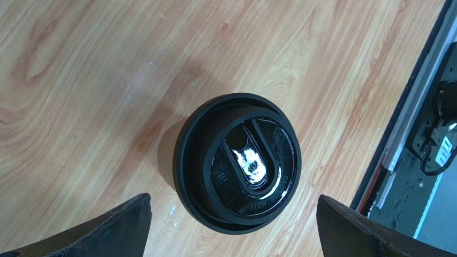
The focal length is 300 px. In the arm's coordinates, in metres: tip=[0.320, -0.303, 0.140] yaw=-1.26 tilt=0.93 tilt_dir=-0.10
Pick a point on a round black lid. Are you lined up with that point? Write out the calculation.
Round black lid: pixel (237, 156)
Spot straight below the gripper: (218, 198)
Error right in the picture ≈ 0.012 m
Error up in the picture ≈ 0.024 m
Picture right, in the arm's axes = (cos(yaw), sin(yaw)) = (cos(-1.26), sin(-1.26)) = (0.306, -0.952)
Picture up, in the arm's axes = (-sin(yaw), cos(yaw)) = (0.952, 0.306)
Move = error right × picture right + error up × picture up = 0.012 × (0.306, -0.952) + 0.024 × (0.952, 0.306) = (0.027, -0.004) m
Goal = tip + move = (0.320, -0.303) + (0.027, -0.004) = (0.347, -0.307) m
Length of the move = √(0.027² + (-0.004)²) = 0.027 m
Lined up (within 0.02 m)? 0.027 ≥ 0.02, so no
